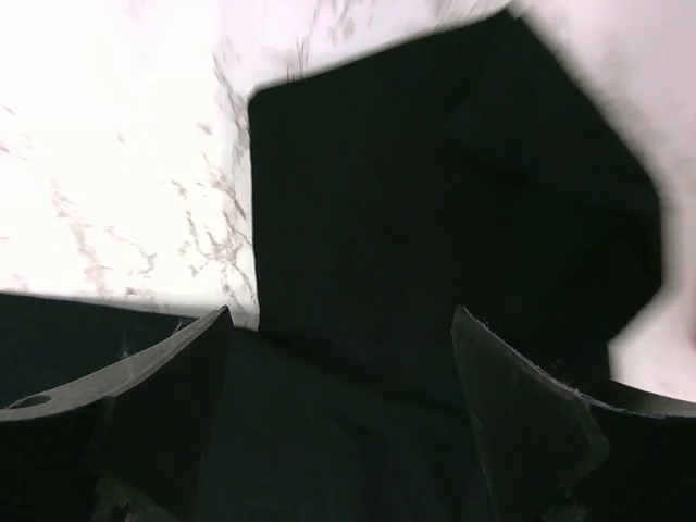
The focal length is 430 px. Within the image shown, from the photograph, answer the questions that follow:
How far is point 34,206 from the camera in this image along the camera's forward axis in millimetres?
239

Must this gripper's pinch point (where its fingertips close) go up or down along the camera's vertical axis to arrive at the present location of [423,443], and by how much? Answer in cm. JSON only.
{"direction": "down", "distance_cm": 6.7}

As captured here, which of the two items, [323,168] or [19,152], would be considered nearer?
[323,168]

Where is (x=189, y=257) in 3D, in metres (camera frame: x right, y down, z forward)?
(-0.083, -0.003, 0.225)

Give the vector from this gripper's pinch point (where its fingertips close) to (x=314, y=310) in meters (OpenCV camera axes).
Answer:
(-0.014, 0.003, 0.063)

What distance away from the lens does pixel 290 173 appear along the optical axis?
0.678 ft

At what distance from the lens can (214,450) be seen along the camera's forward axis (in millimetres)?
231

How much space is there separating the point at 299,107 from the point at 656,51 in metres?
0.15

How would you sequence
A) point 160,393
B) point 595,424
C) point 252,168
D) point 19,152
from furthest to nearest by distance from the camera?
point 19,152, point 252,168, point 160,393, point 595,424

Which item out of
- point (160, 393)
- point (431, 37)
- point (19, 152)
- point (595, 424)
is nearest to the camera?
point (595, 424)

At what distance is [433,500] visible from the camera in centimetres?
20.8

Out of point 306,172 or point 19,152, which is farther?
point 19,152

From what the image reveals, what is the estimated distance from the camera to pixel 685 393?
0.19 meters

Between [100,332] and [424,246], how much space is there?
18.6cm

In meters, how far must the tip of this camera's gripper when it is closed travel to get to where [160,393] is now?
0.07

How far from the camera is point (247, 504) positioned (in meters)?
0.23

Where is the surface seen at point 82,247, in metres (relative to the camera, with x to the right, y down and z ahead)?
(-0.148, -0.008, 0.237)

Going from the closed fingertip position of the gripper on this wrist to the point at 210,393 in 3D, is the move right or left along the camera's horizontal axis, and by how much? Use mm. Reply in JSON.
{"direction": "left", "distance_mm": 39}

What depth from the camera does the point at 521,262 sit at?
18.9 cm

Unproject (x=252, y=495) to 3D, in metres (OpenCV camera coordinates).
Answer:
(-0.051, 0.127, 0.230)

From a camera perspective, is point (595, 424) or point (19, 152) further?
point (19, 152)

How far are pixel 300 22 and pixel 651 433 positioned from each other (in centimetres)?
20.8

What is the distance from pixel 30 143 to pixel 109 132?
0.05m

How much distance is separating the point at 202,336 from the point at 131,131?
0.505 feet

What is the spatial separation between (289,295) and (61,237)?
13.8cm

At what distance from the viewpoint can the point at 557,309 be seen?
0.19 m

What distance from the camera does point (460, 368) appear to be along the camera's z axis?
14.1 cm
